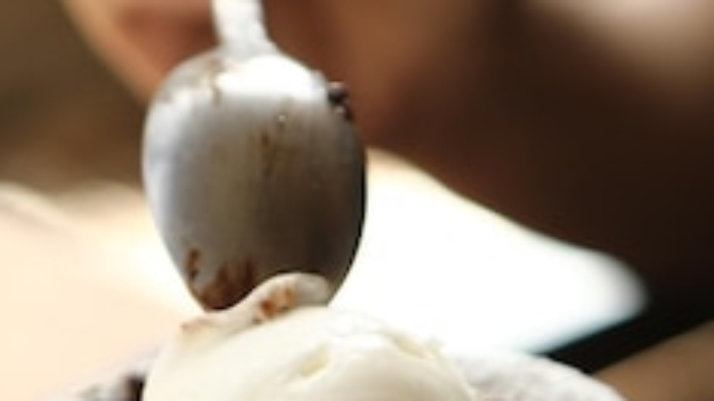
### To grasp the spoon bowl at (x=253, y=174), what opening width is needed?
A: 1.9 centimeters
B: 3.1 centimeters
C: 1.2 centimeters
B

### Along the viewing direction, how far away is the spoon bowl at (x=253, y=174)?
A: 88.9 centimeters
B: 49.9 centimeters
B

